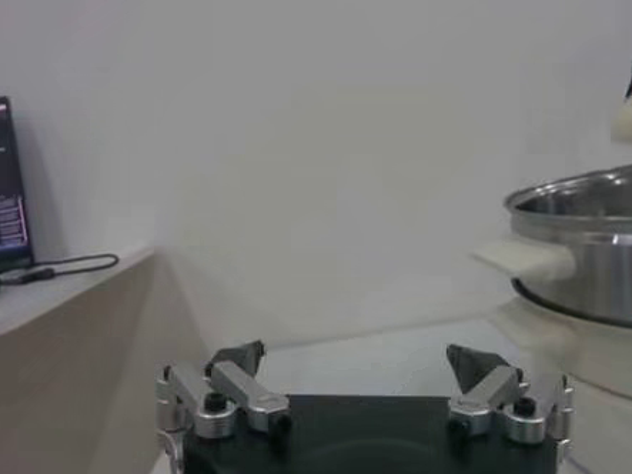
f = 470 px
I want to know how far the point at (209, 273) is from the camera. ~29.5 inches
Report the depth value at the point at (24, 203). ~28.5 inches
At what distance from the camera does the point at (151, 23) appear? ~27.7 inches
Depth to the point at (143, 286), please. ~29.9 inches
